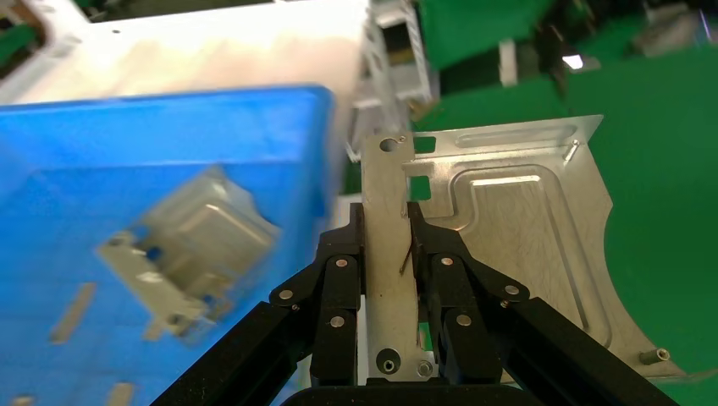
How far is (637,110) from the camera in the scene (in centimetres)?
57.9

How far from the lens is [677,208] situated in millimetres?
465

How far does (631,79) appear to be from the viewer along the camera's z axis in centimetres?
62.3

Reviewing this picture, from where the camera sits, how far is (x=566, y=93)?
657mm

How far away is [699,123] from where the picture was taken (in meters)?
0.526

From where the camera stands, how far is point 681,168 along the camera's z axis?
49.6cm

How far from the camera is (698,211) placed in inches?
17.83

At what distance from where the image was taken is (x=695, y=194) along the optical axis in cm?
46.7

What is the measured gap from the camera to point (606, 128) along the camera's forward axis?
1.907ft
